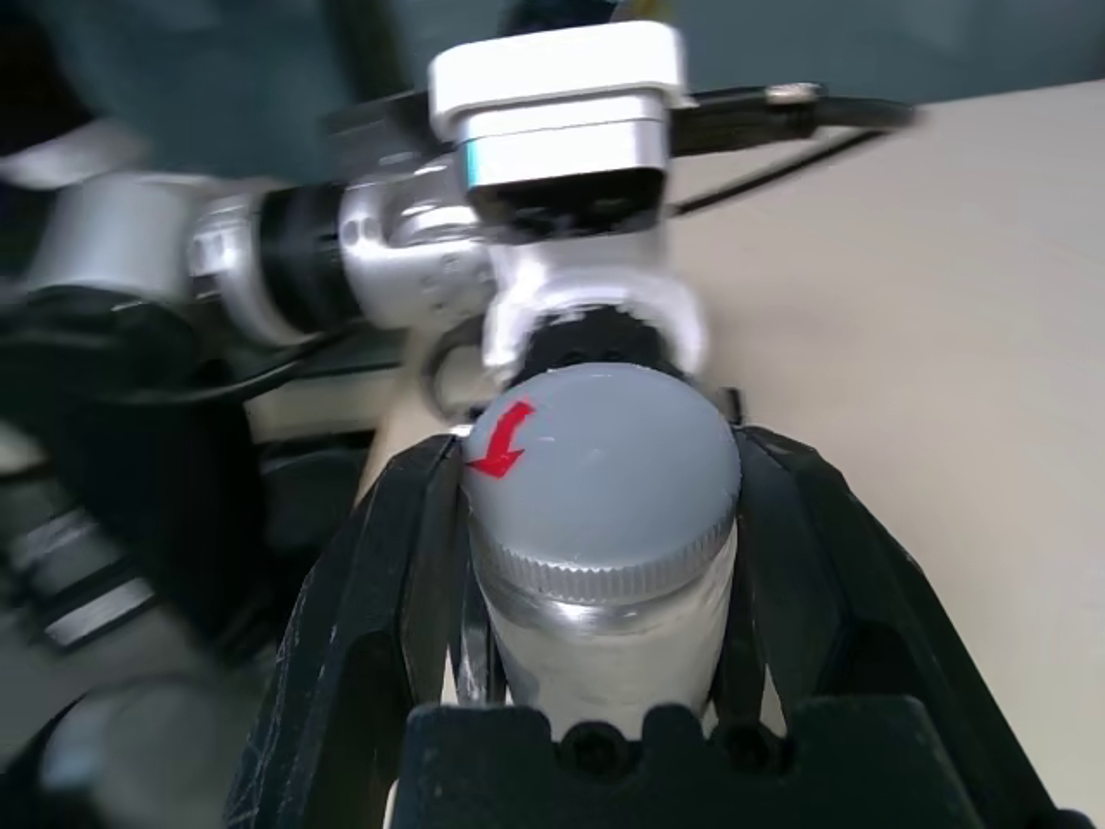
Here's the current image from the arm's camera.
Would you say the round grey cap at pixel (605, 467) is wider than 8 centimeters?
no
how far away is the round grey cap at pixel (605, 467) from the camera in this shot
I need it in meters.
0.119 meters
